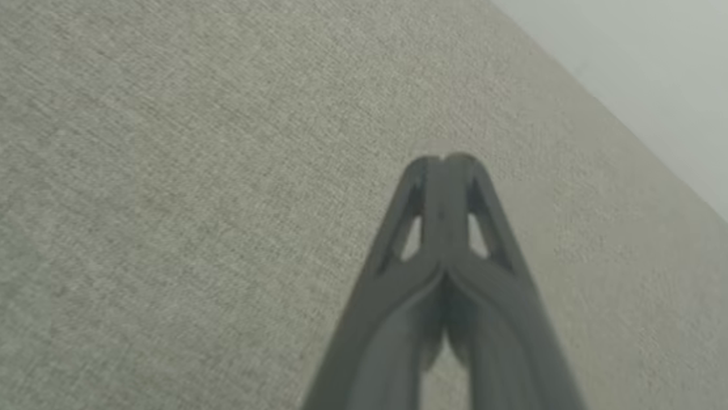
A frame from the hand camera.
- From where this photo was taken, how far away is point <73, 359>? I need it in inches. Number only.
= 6.9
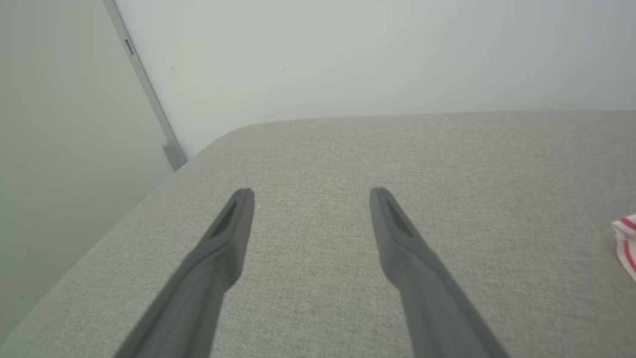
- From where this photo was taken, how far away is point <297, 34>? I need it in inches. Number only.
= 24.7
